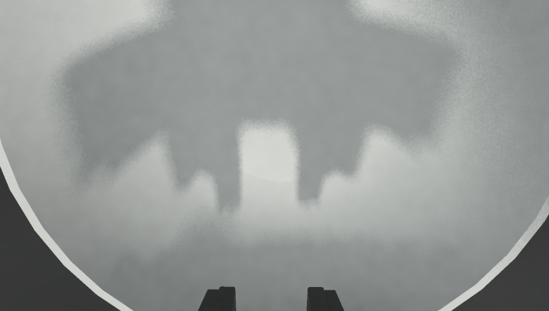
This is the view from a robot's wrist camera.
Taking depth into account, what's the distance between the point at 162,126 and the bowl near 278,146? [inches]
approx. 1.9 in
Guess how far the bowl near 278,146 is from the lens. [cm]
approx. 14.3 cm
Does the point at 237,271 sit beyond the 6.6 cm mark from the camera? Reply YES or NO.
YES
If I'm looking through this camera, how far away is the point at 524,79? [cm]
approx. 9.9 cm
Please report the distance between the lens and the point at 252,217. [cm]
approx. 14.7 cm
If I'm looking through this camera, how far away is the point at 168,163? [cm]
approx. 13.8 cm
